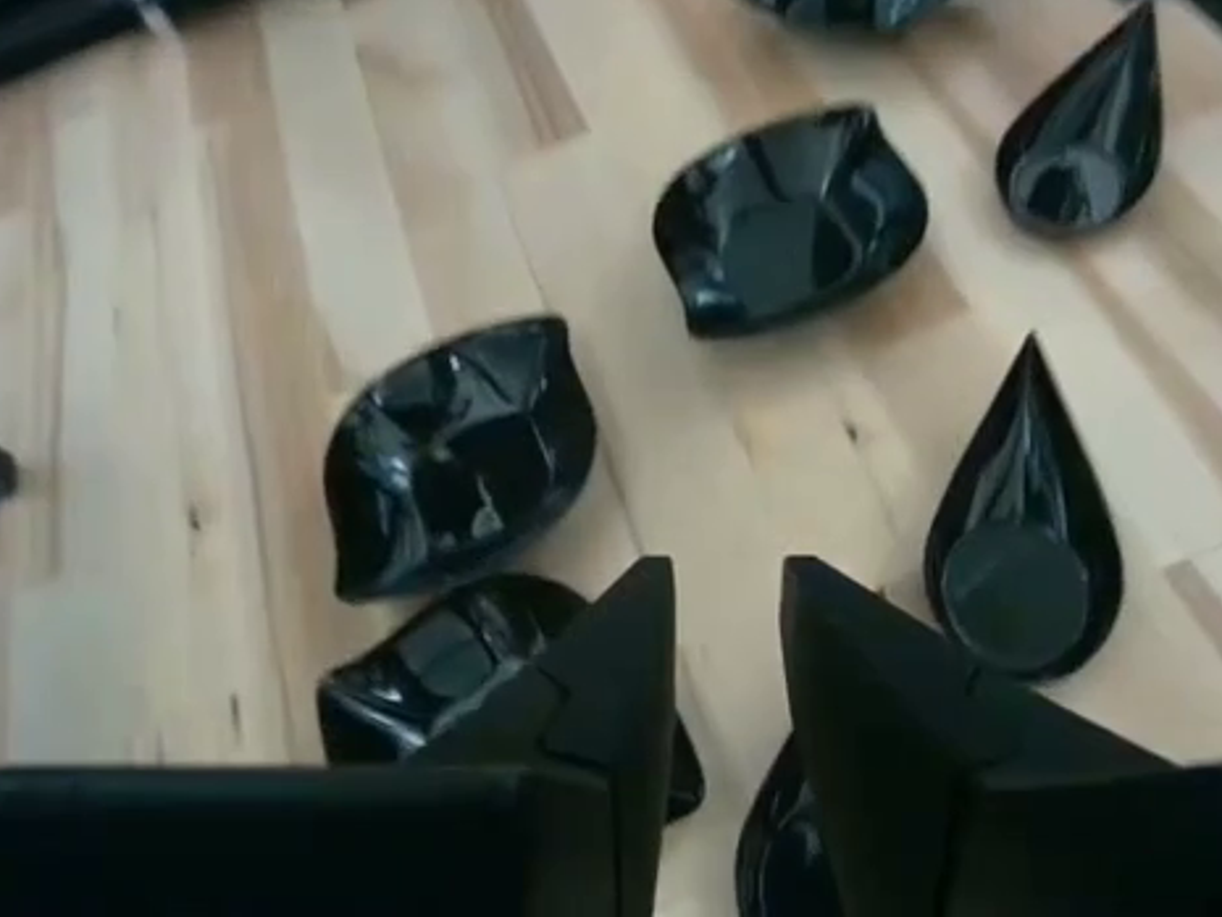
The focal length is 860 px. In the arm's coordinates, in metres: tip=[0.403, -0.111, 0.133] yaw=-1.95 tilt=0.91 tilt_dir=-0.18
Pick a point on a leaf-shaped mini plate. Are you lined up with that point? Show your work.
Leaf-shaped mini plate: at (1020, 547)
Spot straight below the gripper: (825, 787)
Offset right in the image ≈ 0.061 m
Offset up in the image ≈ 0.059 m
Image right, in the arm's axes = (cos(yaw), sin(yaw)) = (cos(-1.95), sin(-1.95)) = (-0.370, -0.929)
Image up, in the arm's axes = (-sin(yaw), cos(yaw)) = (0.929, -0.370)
Move = offset right · image right + offset up · image up = 0.061 · (-0.370, -0.929) + 0.059 · (0.929, -0.370) = (0.032, -0.078) m
New position = tip + move = (0.403, -0.111) + (0.032, -0.078) = (0.435, -0.189) m
Distance to move = √(0.032² + (-0.078)²) = 0.084 m
Lined up (within 0.02 m)? 0.084 ≥ 0.02, so no
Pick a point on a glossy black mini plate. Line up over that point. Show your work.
Glossy black mini plate: at (792, 216)
Spot straight below the gripper: (825, 787)
Offset right in the image ≈ 0.010 m (measured in the arm's xy plane; from this camera angle, the point appears left of the landing spot)
Offset up in the image ≈ 0.180 m
Image right, in the arm's axes = (cos(yaw), sin(yaw)) = (cos(-1.95), sin(-1.95)) = (-0.370, -0.929)
Image up, in the arm's axes = (-sin(yaw), cos(yaw)) = (0.929, -0.370)
Move = offset right · image right + offset up · image up = 0.010 · (-0.370, -0.929) + 0.180 · (0.929, -0.370) = (0.164, -0.076) m
New position = tip + move = (0.403, -0.111) + (0.164, -0.076) = (0.567, -0.187) m
Distance to move = √(0.164² + (-0.076)²) = 0.181 m
Already lined up (within 0.02 m)? 0.181 ≥ 0.02, so no
